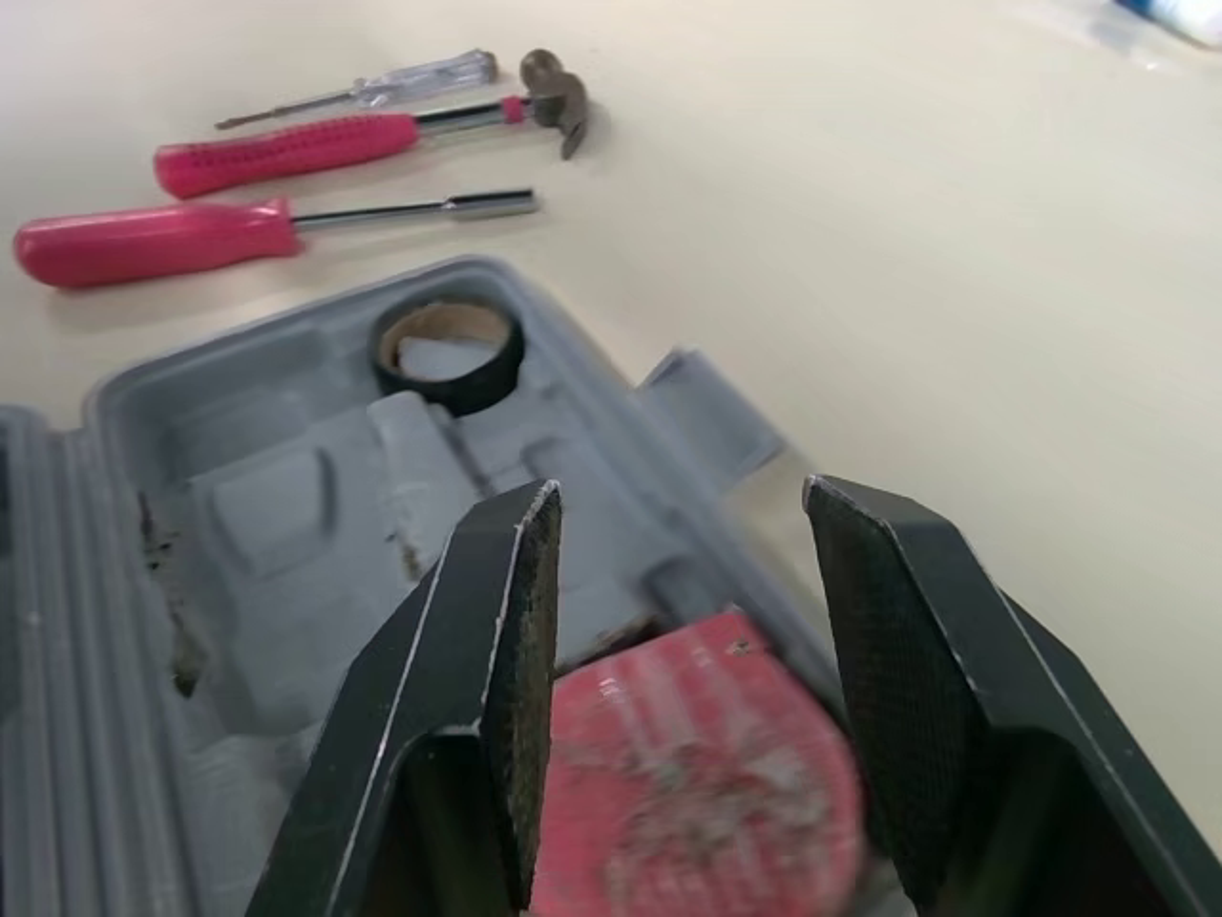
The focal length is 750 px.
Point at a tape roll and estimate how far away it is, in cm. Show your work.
Location: (426, 319)
Edge pixels: (371, 356), (522, 356)
Apparent span = 522 - 371 = 151 px
True span: about 4.4 cm
Distance = focal length * true span / apparent span = 750 * 4.4 / 151 = 21.9 cm
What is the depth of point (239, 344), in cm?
21.1
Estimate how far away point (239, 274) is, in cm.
28.4
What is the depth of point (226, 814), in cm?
13.8
